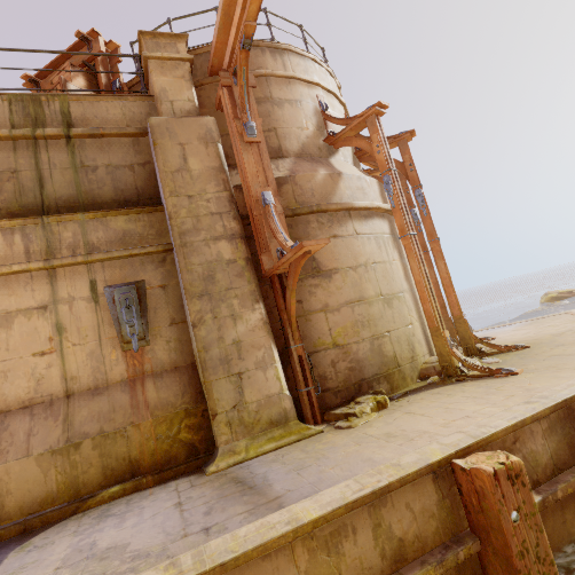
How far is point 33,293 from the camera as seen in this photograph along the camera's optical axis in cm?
499

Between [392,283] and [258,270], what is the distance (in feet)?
8.42

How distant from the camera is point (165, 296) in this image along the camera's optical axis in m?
5.54

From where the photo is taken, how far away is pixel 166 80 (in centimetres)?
622

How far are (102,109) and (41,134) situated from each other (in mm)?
1032

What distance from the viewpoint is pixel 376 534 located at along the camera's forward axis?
301cm

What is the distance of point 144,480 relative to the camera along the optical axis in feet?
14.9

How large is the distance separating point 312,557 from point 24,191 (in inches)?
231

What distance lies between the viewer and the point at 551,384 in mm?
4530

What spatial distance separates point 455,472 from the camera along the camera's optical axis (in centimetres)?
326

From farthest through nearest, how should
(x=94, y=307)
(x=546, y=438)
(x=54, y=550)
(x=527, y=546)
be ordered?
(x=94, y=307)
(x=546, y=438)
(x=54, y=550)
(x=527, y=546)

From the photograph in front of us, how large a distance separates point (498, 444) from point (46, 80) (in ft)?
33.5

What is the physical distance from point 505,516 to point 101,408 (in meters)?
4.53

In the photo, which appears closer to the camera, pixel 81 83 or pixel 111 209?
pixel 111 209

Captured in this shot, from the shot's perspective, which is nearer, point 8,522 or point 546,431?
point 546,431

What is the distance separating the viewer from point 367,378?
598 centimetres

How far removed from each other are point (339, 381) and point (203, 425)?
2.16 m

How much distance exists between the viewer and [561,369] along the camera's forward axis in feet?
16.6

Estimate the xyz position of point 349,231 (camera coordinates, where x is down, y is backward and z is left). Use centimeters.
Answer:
(-100, -648, -112)

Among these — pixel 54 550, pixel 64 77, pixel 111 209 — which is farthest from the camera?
pixel 64 77

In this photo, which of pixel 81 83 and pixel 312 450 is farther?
pixel 81 83

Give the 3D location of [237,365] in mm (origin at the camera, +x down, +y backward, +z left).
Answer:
(1071, -5104, 683)

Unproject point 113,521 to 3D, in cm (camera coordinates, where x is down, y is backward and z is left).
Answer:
(234, -379, 173)
